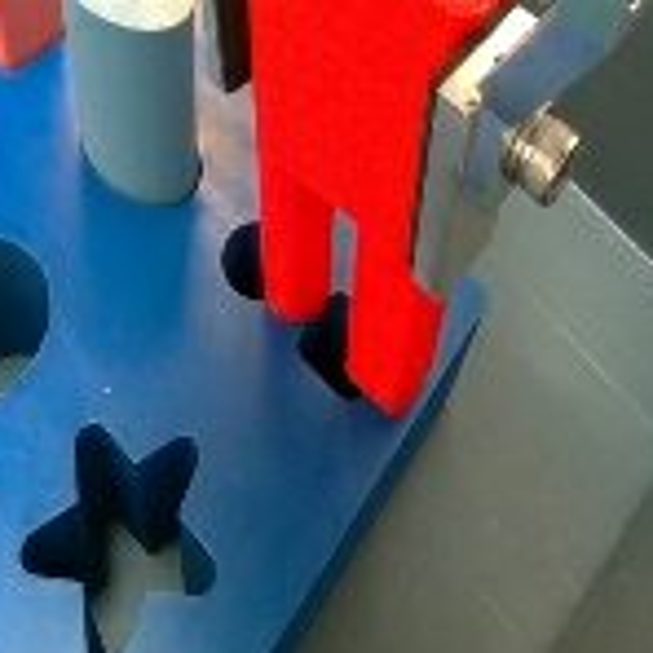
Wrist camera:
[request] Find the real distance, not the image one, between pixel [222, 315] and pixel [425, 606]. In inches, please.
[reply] 3.8
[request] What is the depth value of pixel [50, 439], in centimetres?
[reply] 17.7
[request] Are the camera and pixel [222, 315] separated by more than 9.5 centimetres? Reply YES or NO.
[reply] YES
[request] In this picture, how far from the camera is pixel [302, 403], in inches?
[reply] 7.6
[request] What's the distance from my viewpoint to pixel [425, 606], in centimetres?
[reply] 22.3
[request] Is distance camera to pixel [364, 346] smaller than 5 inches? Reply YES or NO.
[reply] NO
